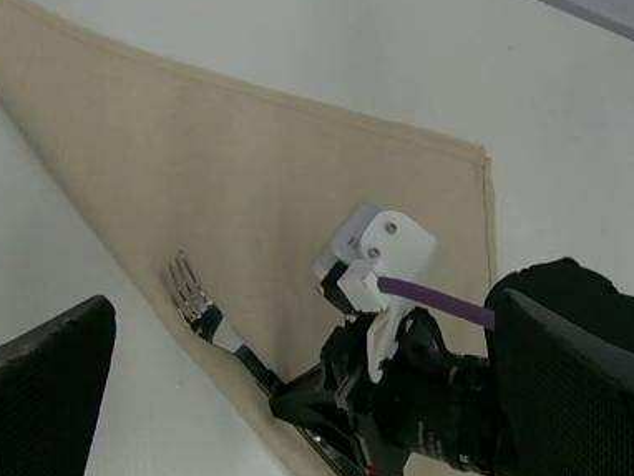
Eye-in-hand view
* **depth to the spot at pixel (x=131, y=450):** 38.6 cm
* **depth to the spot at pixel (x=487, y=123):** 64.2 cm
* **depth to the spot at pixel (x=616, y=446):** 9.1 cm
* **depth to the spot at pixel (x=528, y=199):** 65.0 cm
* **depth to the spot at pixel (x=120, y=277):** 40.6 cm
* **depth to the spot at pixel (x=19, y=130):** 39.1 cm
* **depth at the spot at pixel (x=555, y=168):** 68.8 cm
